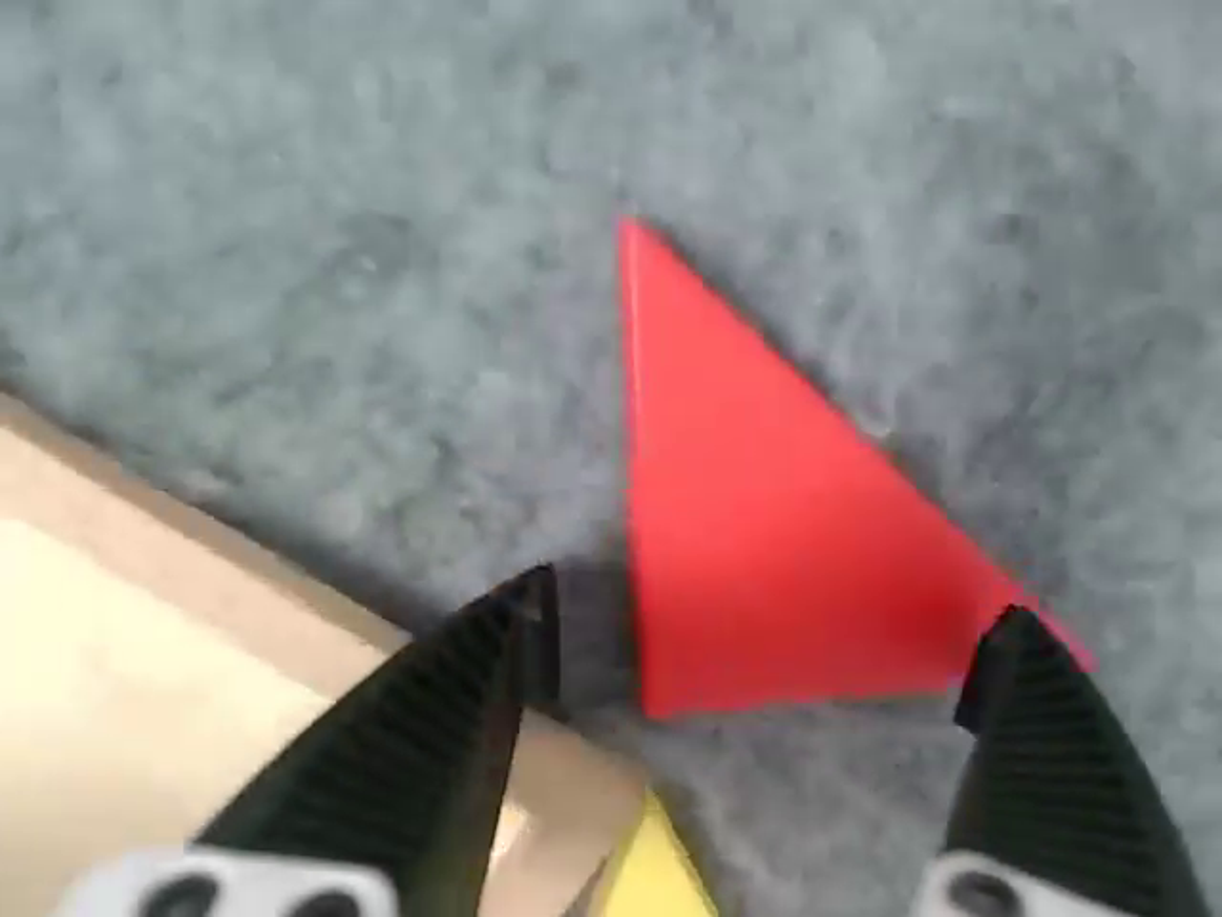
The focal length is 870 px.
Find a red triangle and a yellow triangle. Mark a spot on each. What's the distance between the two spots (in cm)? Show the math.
Red triangle: at (799, 574), depth ~ 12.4 cm
Yellow triangle: at (652, 877), depth ~ 13.5 cm
Difference across the image ~ 5.3 cm
Depth difference = 13.5 - 12.4 = 1.1 cm
Straight-line distance = sqrt(difference across the image**2 + depth difference**2) = sqrt(5.3**2 + 1.1**2) = 5.4 cm
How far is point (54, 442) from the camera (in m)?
0.108
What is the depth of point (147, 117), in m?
0.107
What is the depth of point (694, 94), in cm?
11.3
